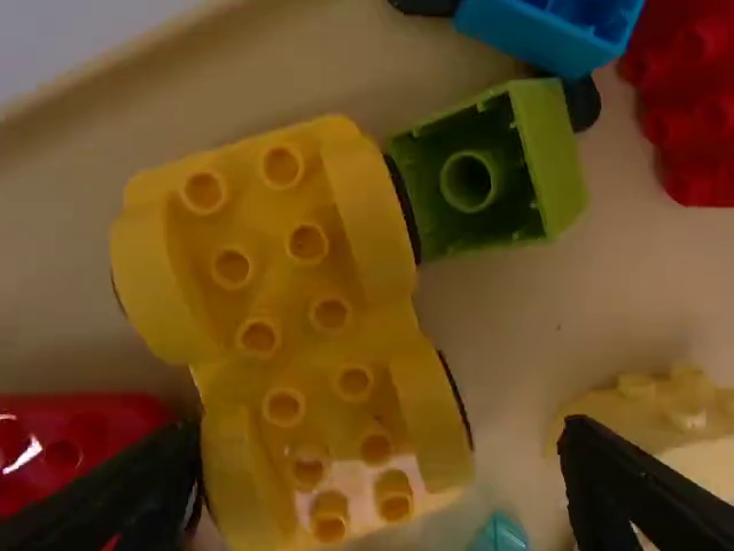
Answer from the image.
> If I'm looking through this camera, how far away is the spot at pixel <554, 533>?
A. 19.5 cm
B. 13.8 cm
B. 13.8 cm
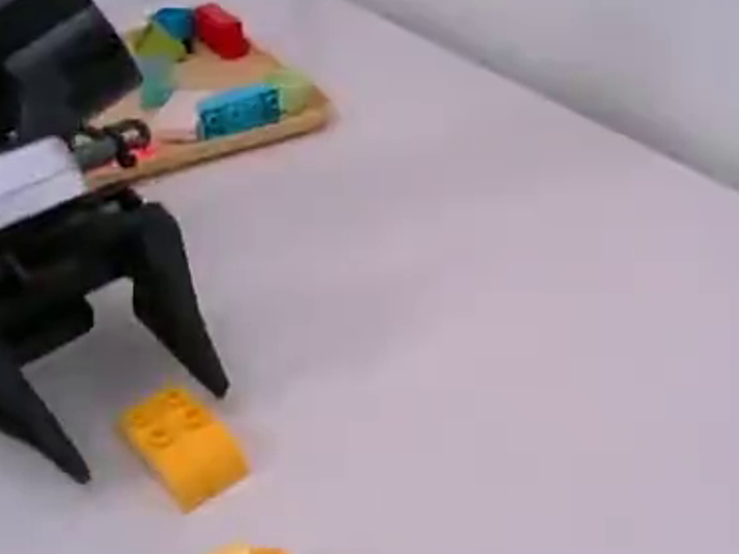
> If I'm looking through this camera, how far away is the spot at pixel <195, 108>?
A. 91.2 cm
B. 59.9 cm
B. 59.9 cm
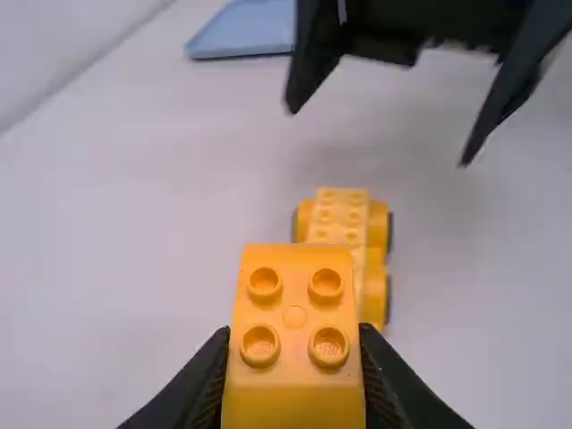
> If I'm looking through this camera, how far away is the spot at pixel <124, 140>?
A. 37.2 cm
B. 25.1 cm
A. 37.2 cm
